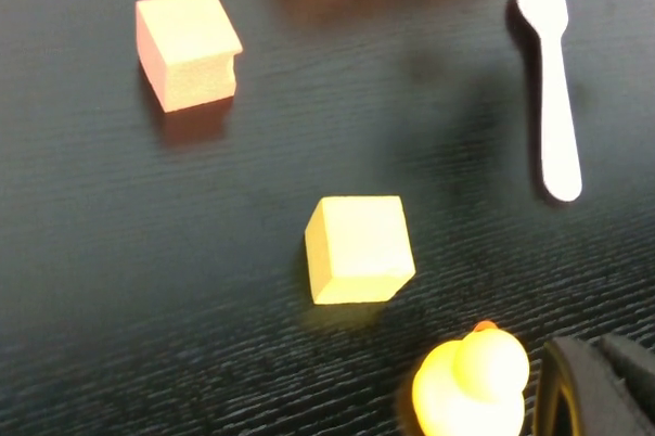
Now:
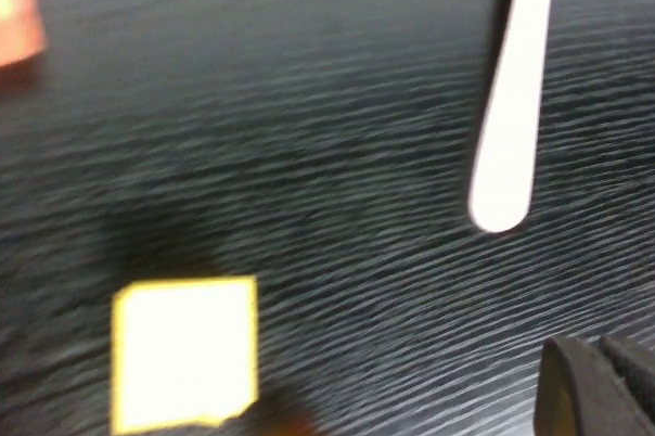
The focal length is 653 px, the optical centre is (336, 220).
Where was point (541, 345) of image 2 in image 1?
[620, 286]
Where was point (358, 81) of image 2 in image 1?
[442, 109]
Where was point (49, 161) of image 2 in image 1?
[247, 153]
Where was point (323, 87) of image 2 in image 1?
[419, 112]
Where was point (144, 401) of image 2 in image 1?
[346, 262]
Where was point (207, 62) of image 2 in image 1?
[340, 98]
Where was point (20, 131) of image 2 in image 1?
[227, 136]
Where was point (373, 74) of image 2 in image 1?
[451, 105]
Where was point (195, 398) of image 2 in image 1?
[379, 263]
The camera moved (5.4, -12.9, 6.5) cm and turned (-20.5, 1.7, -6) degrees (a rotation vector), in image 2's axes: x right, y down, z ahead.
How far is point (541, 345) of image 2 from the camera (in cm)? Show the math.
In image 1: (620, 286)
Lens distortion: small
With the camera's turn undone = (620, 286) rotated by (20.5, -1.7, 6) degrees = (607, 79)
Parallax in y = 79 − 345 = -266 px
Pixels from centre = 79 − 220 = -141 px
Depth = (focal length × move down − pixels from centre × move ahead) / parallax = (653 × (-12.9) − (-141) × 6.5) / (-266) = (-8423.7 − (-916.5)) / (-266) = -7507.2 / (-266) = 28.2 cm
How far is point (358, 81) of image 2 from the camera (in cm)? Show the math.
In image 1: (442, 109)
Lens distortion: small
With the camera's turn undone = (442, 109) rotated by (20.5, -1.7, 6) degrees = (461, -144)
Parallax in y = -144 − 81 = -225 px
Pixels from centre = -144 − 220 = -364 px
Depth = (focal length × move down − pixels from centre × move ahead) / parallax = (653 × (-12.9) − (-364) × 6.5) / (-225) = (-8423.7 − (-2366)) / (-225) = -6057.7 / (-225) = 26.9 cm
